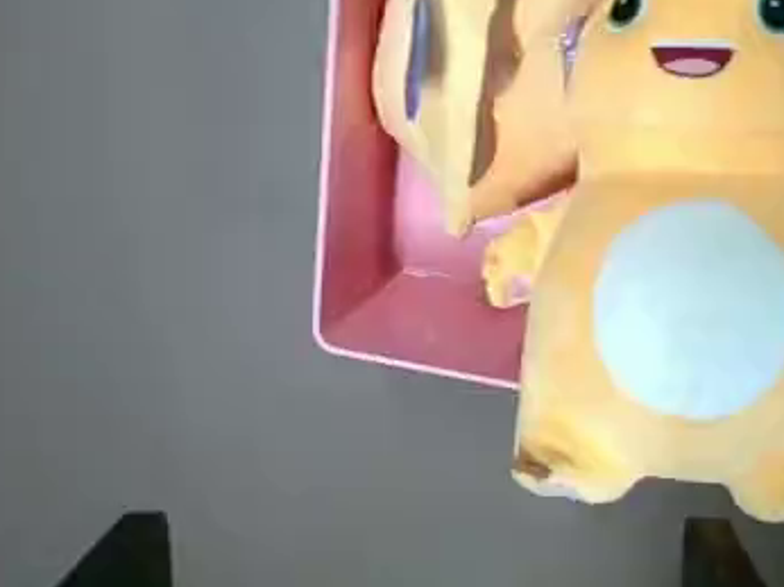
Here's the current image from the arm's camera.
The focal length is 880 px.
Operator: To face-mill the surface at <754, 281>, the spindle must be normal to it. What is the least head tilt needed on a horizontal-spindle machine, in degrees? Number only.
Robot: 48
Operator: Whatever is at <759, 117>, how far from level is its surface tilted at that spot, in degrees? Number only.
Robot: 16
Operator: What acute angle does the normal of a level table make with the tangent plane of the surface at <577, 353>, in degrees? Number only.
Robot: 48
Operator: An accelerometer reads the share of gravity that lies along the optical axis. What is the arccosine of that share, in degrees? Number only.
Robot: 30
